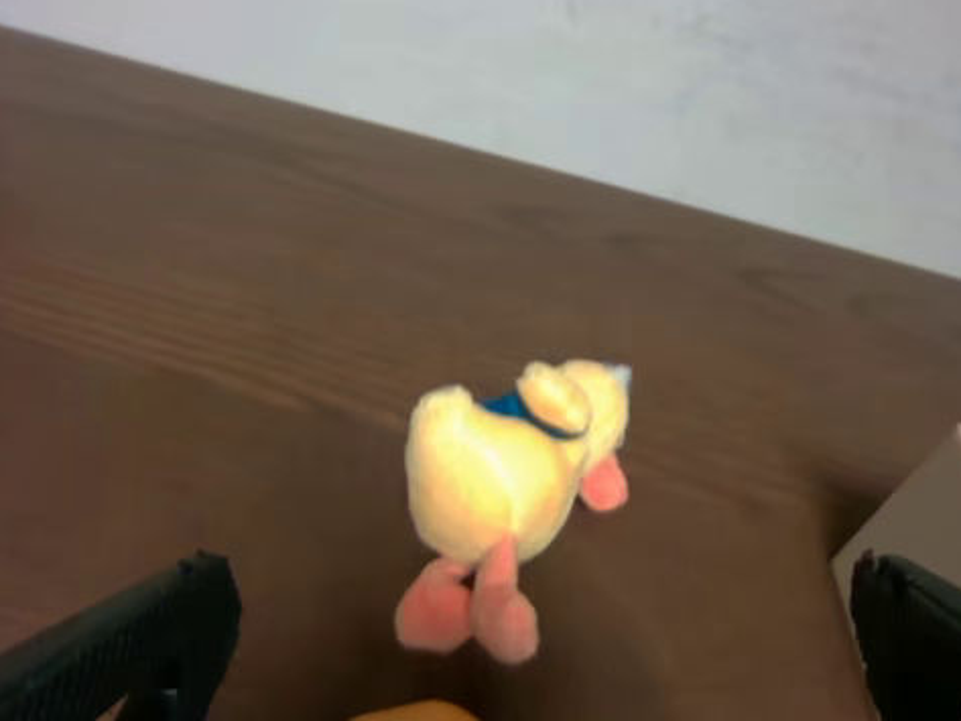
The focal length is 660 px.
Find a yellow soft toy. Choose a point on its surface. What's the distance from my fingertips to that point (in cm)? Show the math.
Where the fingertips would meet: at (533, 589), depth ≈ 9.5 cm
Yellow soft toy: at (508, 453), depth ≈ 24.3 cm
Forward = object depth − fingertip depth = 24.3 − 9.5 = 14.8 cm
Right of the fingertips ≈ -1.1 cm
Down from the fingertips ≈ 0.2 cm
Straight-line distance = √(forward² + right² + down²) = √(14.8² + (-1.1)² + 0.2²) = 14.8 cm
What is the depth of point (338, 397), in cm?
32.9
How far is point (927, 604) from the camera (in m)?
0.076
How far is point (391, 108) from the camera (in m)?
0.564
